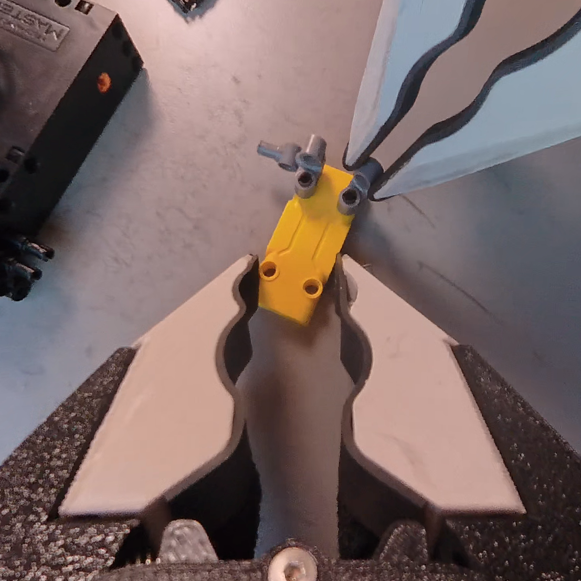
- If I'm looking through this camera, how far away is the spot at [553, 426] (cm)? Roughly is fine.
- 14 cm
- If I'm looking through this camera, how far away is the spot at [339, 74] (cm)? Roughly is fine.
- 17 cm
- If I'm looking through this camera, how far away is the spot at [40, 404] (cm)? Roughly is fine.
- 15 cm
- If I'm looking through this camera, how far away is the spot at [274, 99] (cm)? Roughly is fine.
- 17 cm
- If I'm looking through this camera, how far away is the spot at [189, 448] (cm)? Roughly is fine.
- 7 cm
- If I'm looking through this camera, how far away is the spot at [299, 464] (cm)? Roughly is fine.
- 14 cm
